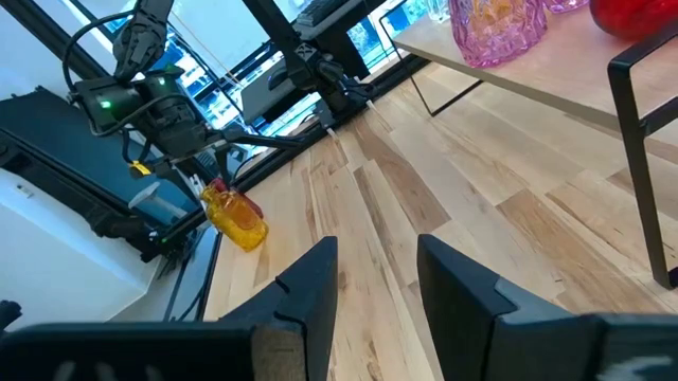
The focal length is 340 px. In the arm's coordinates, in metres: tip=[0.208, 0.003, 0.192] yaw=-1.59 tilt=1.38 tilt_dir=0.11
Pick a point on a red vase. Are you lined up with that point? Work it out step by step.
Red vase: pixel (629, 19)
Where the gripper would land, going straight down: below the image
Error right in the image ≈ 0.153 m
Error up in the image ≈ 0.138 m
Image right, in the arm's axes = (cos(yaw), sin(yaw)) = (cos(-1.59), sin(-1.59)) = (-0.019, -1.000)
Image up, in the arm's axes = (-sin(yaw), cos(yaw)) = (1.000, -0.019)
Move = error right × image right + error up × image up = 0.153 × (-0.019, -1.000) + 0.138 × (1.000, -0.019) = (0.135, -0.156) m
Target = tip + move = (0.208, 0.003) + (0.135, -0.156) = (0.343, -0.153) m
Length of the move = √(0.135² + (-0.156)²) = 0.206 m
Lined up (within 0.02 m)? 0.206 ≥ 0.02, so no
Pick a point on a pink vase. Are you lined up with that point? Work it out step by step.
Pink vase: pixel (498, 25)
Where the gripper would land, going straight down: below the image
Error right in the image ≈ 0.108 m
Error up in the image ≈ 0.212 m
Image right, in the arm's axes = (cos(yaw), sin(yaw)) = (cos(-1.59), sin(-1.59)) = (-0.019, -1.000)
Image up, in the arm's axes = (-sin(yaw), cos(yaw)) = (1.000, -0.019)
Move = error right × image right + error up × image up = 0.108 × (-0.019, -1.000) + 0.212 × (1.000, -0.019) = (0.210, -0.112) m
Target = tip + move = (0.208, 0.003) + (0.210, -0.112) = (0.418, -0.109) m
Length of the move = √(0.210² + (-0.112)²) = 0.238 m
Lined up (within 0.02 m)? 0.238 ≥ 0.02, so no
